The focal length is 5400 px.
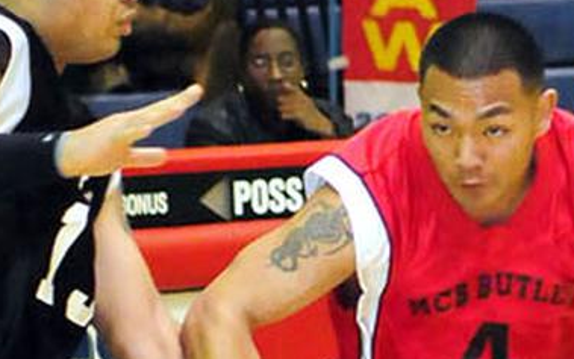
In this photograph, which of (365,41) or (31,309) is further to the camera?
(365,41)

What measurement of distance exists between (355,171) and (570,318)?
0.46 m

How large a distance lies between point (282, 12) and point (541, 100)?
14981 mm

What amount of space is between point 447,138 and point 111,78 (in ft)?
46.6

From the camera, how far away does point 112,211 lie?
31.1 ft

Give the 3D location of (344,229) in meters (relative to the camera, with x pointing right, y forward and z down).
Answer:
(0.10, 9.33, 0.09)

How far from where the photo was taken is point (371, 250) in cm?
934

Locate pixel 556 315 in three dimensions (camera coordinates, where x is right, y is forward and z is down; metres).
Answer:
(0.47, 9.36, 0.24)

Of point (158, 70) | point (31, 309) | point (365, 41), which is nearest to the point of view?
point (31, 309)

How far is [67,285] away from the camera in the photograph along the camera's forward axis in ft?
29.5

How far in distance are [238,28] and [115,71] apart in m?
2.26

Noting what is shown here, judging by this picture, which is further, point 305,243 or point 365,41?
point 365,41

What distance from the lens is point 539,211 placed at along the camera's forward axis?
369 inches

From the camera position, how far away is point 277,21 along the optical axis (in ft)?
64.3

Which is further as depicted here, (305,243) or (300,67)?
(300,67)

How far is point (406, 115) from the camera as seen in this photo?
9821 mm

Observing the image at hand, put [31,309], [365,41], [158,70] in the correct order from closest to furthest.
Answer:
1. [31,309]
2. [365,41]
3. [158,70]

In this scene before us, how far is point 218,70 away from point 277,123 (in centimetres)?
160

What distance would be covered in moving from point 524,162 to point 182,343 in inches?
26.2

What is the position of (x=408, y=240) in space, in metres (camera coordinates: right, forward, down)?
(0.21, 9.37, 0.11)

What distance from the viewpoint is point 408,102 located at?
1631 cm

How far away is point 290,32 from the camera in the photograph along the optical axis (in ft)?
63.2

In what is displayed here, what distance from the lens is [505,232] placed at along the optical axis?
9345 mm
